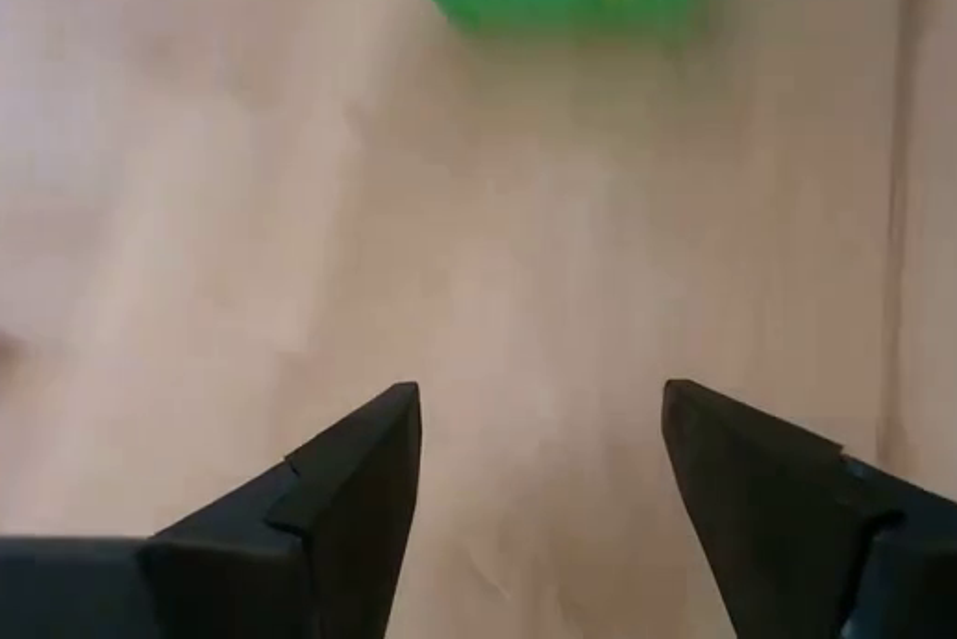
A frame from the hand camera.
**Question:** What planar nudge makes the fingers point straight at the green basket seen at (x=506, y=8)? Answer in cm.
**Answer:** left by 0.2, up by 8.6

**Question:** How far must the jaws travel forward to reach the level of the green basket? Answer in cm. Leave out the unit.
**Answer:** 15.3

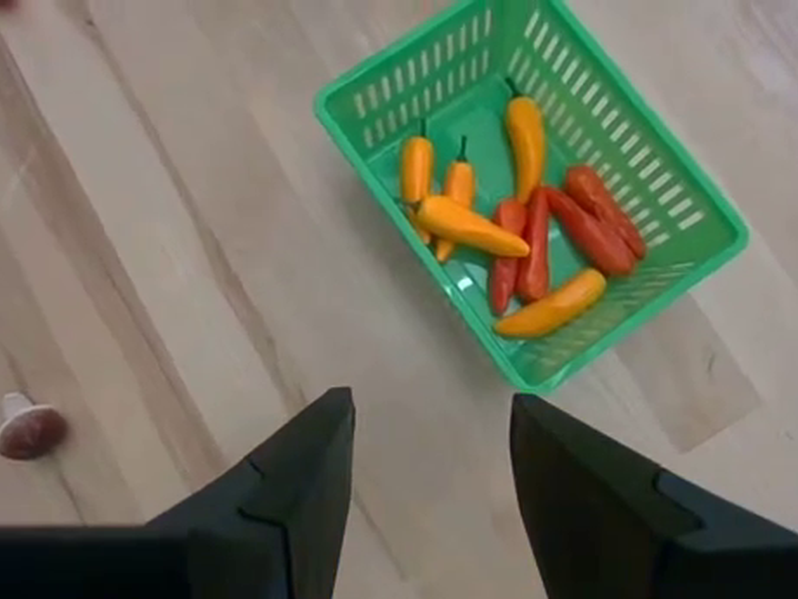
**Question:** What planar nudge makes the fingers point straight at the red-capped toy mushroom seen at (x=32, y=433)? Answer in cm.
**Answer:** left by 16.9, down by 8.1

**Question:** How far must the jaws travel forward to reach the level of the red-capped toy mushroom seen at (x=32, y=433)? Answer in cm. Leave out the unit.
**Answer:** 11.9

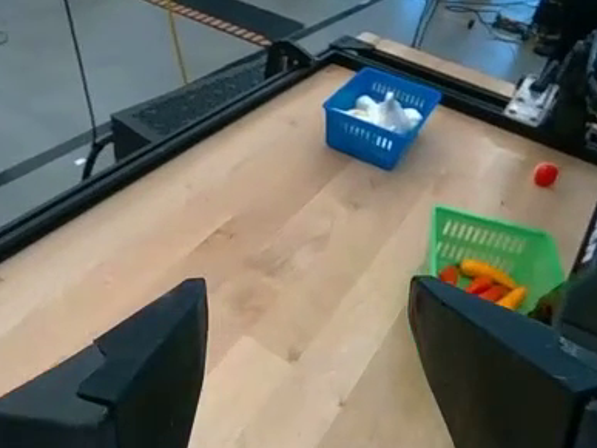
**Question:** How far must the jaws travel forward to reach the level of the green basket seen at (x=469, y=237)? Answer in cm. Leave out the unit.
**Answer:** 35.6

